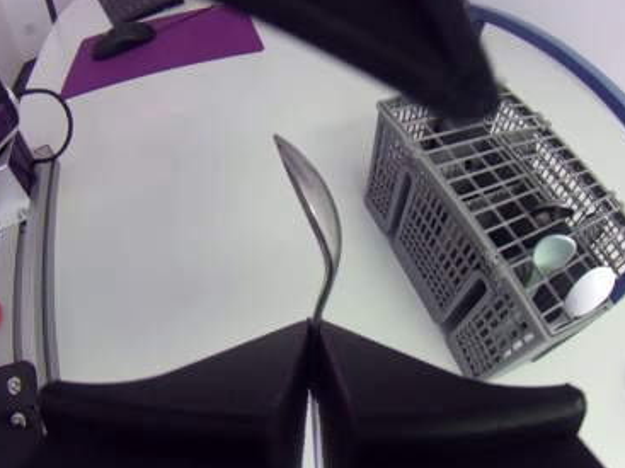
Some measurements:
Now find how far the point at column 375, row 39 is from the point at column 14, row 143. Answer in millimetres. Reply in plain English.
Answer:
A string stretched from the point at column 14, row 143 to the point at column 375, row 39 would measure 399 mm.
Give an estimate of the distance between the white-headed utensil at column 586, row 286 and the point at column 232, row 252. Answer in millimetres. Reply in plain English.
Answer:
Measured point to point, the white-headed utensil at column 586, row 286 and the point at column 232, row 252 are 283 mm apart.
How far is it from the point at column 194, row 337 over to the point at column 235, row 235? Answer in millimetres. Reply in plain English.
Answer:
Straight-line distance, the point at column 194, row 337 to the point at column 235, row 235: 105 mm.
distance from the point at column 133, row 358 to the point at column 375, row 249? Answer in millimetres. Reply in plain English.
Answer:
The straight-line distance between the point at column 133, row 358 and the point at column 375, row 249 is 234 mm.
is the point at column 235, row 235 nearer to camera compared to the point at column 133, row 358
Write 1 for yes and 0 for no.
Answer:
0
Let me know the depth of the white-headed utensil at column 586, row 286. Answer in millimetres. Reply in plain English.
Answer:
The white-headed utensil at column 586, row 286 sits 173 mm from the camera.
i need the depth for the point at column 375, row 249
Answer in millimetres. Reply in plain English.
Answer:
From the lens, the point at column 375, row 249 is about 353 mm away.
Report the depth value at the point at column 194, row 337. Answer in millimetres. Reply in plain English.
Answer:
Along the camera's viewing axis, the point at column 194, row 337 is 298 mm out.
